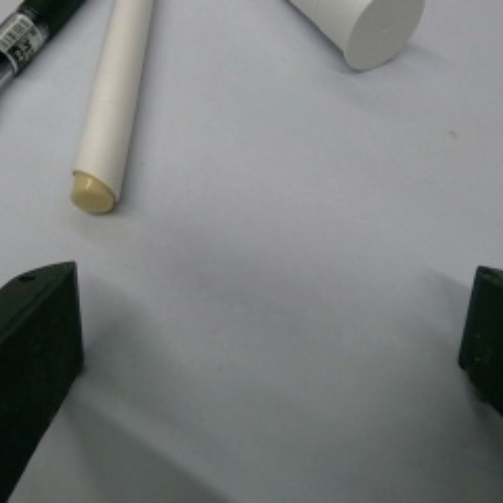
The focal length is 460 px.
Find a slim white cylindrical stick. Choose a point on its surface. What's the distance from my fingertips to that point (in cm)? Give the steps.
Where the fingertips would meet: at (261, 278), depth ≈ 11.2 cm
Slim white cylindrical stick: at (103, 145), depth ≈ 11.4 cm
Forward = object depth − fingertip depth = 11.4 − 11.2 = 0.2 cm
Right of the fingertips ≈ -3.9 cm
Down from the fingertips ≈ -3.3 cm
Distance = √(forward² + right² + down²) = √(0.2² + (-3.9)² + (-3.3)²) = 5.1 cm
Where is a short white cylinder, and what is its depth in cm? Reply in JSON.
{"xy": [369, 26], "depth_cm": 12.9}
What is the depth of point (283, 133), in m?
0.132
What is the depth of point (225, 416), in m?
0.095
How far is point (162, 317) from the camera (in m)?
0.105
